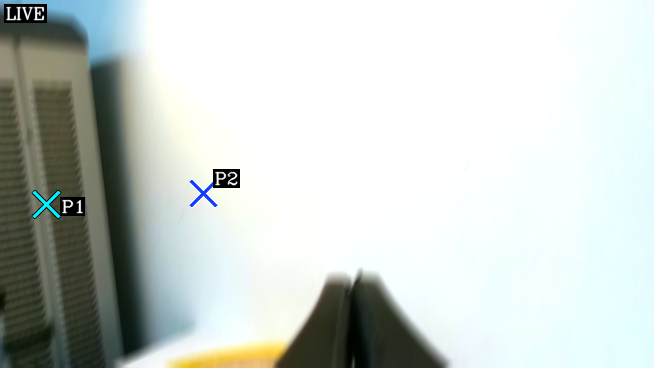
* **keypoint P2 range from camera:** 1.021 m
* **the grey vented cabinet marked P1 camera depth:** 1.009 m
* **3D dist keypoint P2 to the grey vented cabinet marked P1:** 0.335 m
